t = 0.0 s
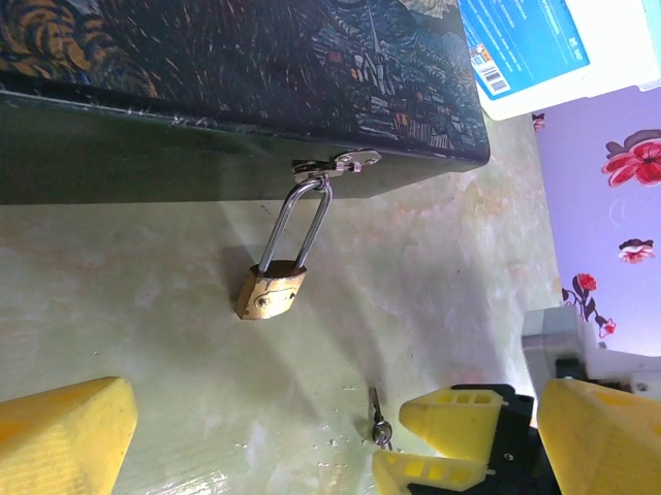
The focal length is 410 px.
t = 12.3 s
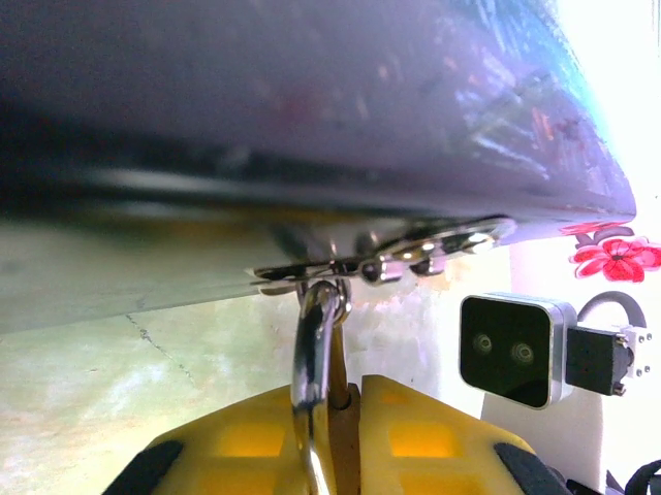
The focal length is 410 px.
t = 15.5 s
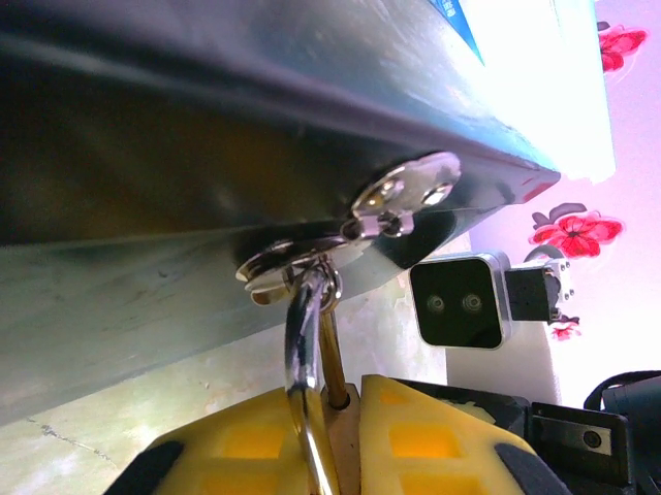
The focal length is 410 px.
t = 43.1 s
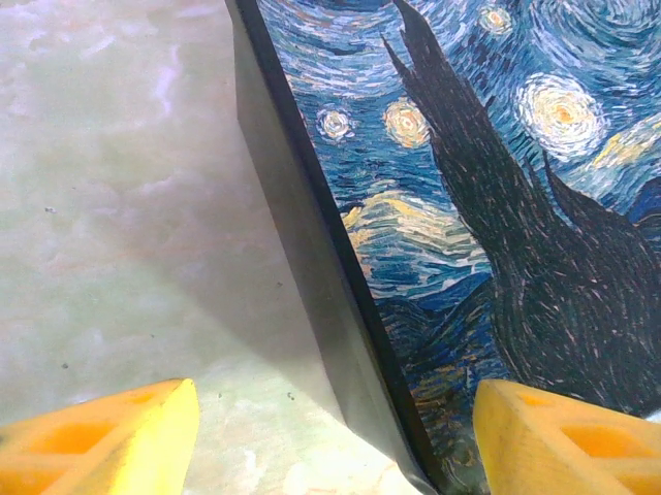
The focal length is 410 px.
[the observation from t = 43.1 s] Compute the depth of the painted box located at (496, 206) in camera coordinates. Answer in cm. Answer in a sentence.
Seen from the camera, the painted box located at (496, 206) lies at a depth of 11.1 cm.

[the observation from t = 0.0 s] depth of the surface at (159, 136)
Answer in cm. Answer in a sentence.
Measured from the camera, the surface at (159, 136) is 9.7 cm away.

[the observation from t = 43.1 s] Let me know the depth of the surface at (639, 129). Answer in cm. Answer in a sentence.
The surface at (639, 129) has a depth from the camera of 13.0 cm.

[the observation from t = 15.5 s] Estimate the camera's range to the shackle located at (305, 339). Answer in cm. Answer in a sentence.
The depth of the shackle located at (305, 339) is 6.6 cm.

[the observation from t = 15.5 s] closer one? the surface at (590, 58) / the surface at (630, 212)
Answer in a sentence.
Between the surface at (590, 58) and the surface at (630, 212), the lens is nearest to the surface at (590, 58).

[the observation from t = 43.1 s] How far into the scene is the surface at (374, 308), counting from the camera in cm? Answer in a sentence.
Relative to the camera, the surface at (374, 308) sits at a depth of 9.7 cm.

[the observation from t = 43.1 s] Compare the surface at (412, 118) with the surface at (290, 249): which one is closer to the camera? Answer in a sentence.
Of the surface at (412, 118) and the surface at (290, 249), the camera is closer to the surface at (412, 118).

